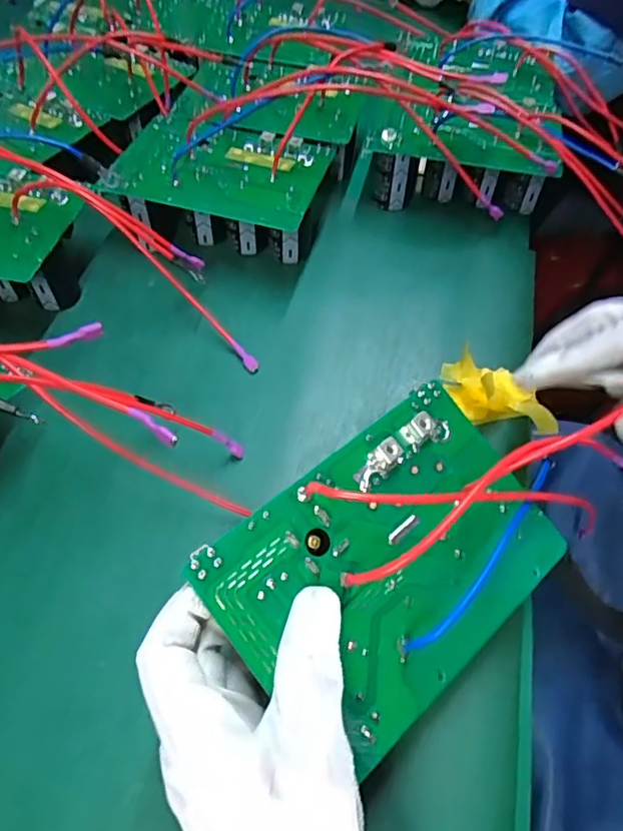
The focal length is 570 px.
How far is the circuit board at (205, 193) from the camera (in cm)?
46.6
